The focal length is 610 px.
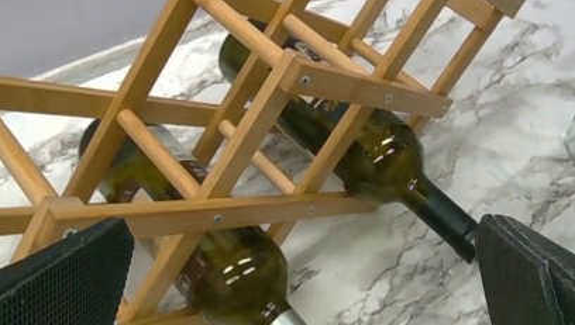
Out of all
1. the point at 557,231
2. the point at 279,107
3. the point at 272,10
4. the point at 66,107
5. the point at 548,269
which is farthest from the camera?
the point at 557,231

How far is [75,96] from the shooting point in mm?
414

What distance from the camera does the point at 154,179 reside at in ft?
1.49

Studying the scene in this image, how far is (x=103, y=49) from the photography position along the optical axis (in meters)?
0.71

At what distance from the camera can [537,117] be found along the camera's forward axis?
61.6 centimetres

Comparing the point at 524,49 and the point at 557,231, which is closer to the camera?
the point at 557,231

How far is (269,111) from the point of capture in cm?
36.7

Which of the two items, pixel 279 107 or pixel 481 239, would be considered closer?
pixel 481 239

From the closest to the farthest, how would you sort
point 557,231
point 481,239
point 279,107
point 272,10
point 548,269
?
point 548,269, point 481,239, point 279,107, point 272,10, point 557,231

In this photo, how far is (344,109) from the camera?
47.8cm

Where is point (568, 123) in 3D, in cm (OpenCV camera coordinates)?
(29.1, -4.1, 61.0)

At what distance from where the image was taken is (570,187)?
56.4 centimetres

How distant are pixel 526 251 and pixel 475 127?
1.717 ft

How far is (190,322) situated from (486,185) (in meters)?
0.30

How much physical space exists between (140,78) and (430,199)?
0.758 feet

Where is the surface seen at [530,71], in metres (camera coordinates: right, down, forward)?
(0.270, -0.102, 0.656)

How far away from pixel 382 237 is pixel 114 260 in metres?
0.43

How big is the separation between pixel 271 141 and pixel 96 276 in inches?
19.18

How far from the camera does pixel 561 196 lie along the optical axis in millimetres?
559

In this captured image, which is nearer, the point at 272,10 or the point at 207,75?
the point at 272,10

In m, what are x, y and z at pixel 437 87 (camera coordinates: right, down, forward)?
(0.129, -0.064, 0.515)

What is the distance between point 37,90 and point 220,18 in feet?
0.40

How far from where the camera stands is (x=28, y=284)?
10.2 cm
